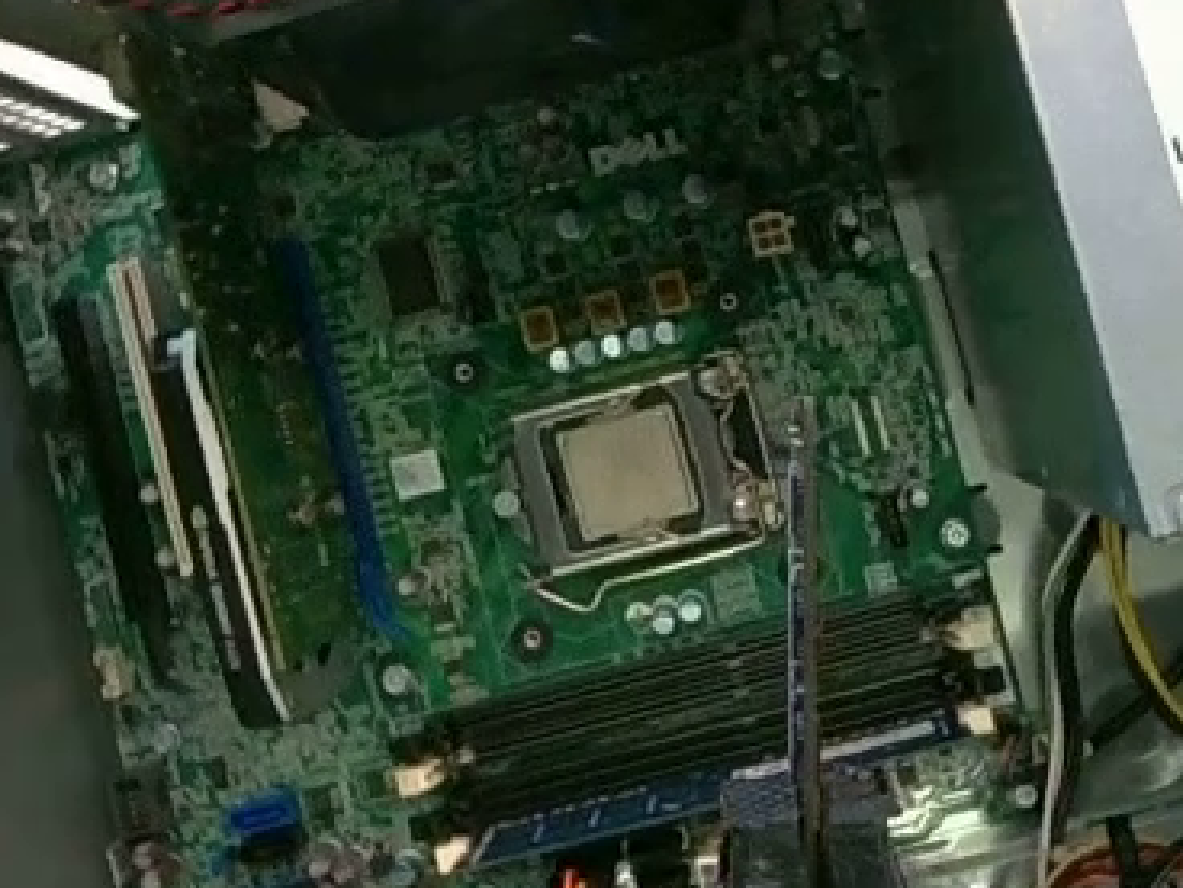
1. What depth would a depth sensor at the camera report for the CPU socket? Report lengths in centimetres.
Approximately 34.2 cm
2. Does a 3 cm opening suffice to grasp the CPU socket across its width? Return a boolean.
False
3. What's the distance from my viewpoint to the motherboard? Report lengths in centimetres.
Approximately 34.9 cm
